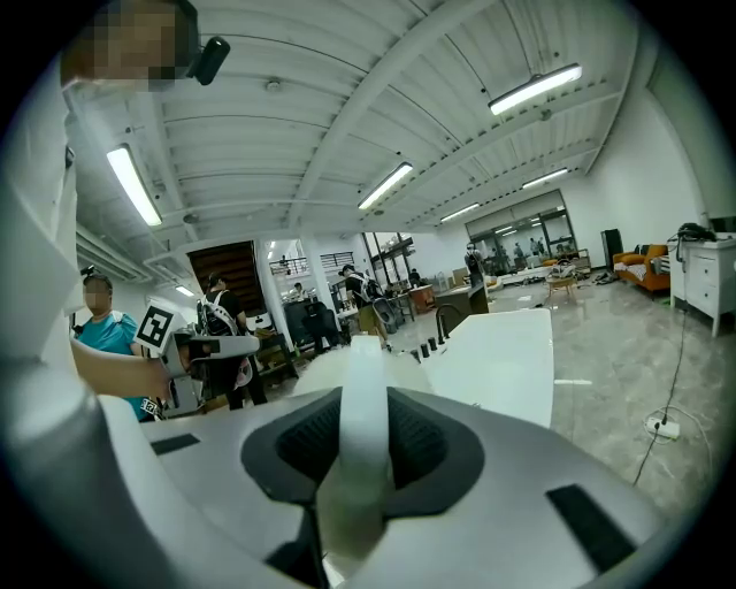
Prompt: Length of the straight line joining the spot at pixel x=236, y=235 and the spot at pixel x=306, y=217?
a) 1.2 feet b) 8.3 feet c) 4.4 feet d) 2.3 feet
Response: c

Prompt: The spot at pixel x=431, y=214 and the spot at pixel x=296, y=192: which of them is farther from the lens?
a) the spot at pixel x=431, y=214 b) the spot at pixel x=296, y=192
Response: a

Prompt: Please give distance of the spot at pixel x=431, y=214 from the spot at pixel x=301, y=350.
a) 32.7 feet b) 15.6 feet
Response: b

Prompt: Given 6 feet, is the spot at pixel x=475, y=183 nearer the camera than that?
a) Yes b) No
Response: b

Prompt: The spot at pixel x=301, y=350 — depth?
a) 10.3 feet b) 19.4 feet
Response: a

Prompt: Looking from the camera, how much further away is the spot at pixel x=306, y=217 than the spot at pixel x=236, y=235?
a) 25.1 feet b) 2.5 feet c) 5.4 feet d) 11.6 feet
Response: b

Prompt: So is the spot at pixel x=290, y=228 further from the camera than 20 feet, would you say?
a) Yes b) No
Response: b

